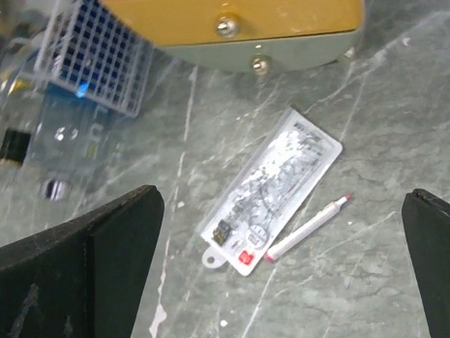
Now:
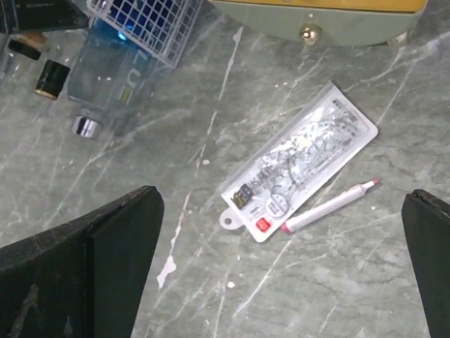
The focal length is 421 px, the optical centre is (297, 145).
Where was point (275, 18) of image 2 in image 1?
[224, 55]
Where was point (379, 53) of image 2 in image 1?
[332, 71]
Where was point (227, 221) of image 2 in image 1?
[210, 259]
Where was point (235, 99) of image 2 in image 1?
[200, 137]
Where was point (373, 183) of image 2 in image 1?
[345, 199]
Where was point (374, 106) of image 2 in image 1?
[334, 123]
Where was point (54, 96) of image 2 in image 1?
[19, 163]
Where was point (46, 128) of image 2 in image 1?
[16, 196]
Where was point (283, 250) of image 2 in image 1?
[269, 279]
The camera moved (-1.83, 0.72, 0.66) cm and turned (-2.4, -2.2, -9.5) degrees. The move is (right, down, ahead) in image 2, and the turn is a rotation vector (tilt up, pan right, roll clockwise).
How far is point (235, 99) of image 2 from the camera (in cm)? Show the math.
Same point in image 1: (200, 137)
Lens distortion: small
Corrected for the turn = (200, 137) rotated by (2.4, 2.2, 9.5) degrees = (221, 105)
Shift in x = 221 - 235 = -14 px
Pixels from centre = 221 - 297 = -76 px
Depth = (focal length * move right - pixels from centre * move ahead) / shift = (421 * (-1.83) - (-76) * 0.66) / (-14) = (-770.43 - (-50.16)) / (-14) = -720.27 / (-14) = 51.4 cm
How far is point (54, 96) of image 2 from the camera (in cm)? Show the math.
Same point in image 1: (19, 163)
Lens distortion: small
Corrected for the turn = (19, 163) rotated by (2.4, 2.2, 9.5) degrees = (43, 101)
Shift in x = 43 - 54 = -11 px
Pixels from centre = 43 - 297 = -254 px
Depth = (focal length * move right - pixels from centre * move ahead) / shift = (421 * (-1.83) - (-254) * 0.66) / (-11) = (-770.43 - (-167.64)) / (-11) = -602.79 / (-11) = 54.8 cm
